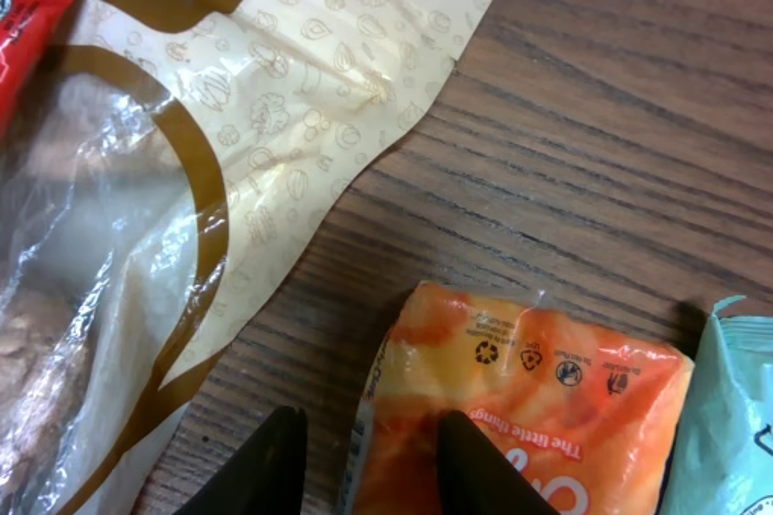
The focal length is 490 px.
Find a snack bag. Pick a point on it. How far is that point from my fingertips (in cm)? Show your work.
Where the fingertips would meet: at (373, 435), depth ≈ 9.5 cm
Snack bag: at (569, 391), depth ≈ 8.9 cm
Forward = object depth - fingertip depth = 8.9 - 9.5 = -0.6 cm
Right of the fingertips ≈ 3.6 cm
Down from the fingertips ≈ -1.0 cm
Distance = √(forward² + right² + down²) = √((-0.6)² + 3.6² + (-1.0)²) = 3.8 cm
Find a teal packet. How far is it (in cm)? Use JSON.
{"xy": [767, 440], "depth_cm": 8.9}
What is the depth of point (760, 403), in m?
0.091
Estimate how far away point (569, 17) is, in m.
0.117
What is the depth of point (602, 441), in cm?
8.8
